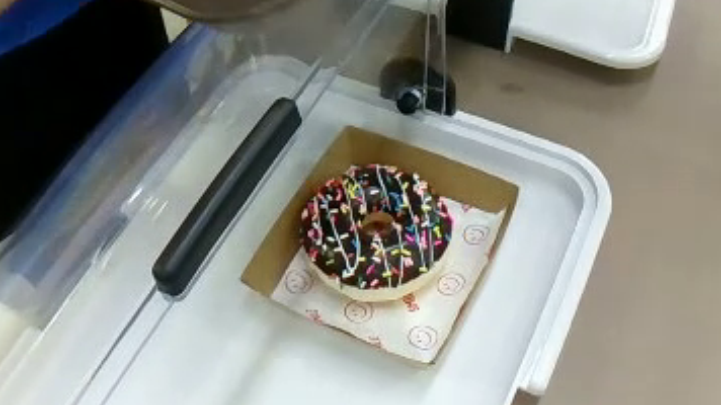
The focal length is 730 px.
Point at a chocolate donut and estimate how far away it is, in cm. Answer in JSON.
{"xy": [375, 227], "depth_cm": 44.7}
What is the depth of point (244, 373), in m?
0.439
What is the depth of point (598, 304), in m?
0.455
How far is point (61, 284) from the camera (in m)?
0.277
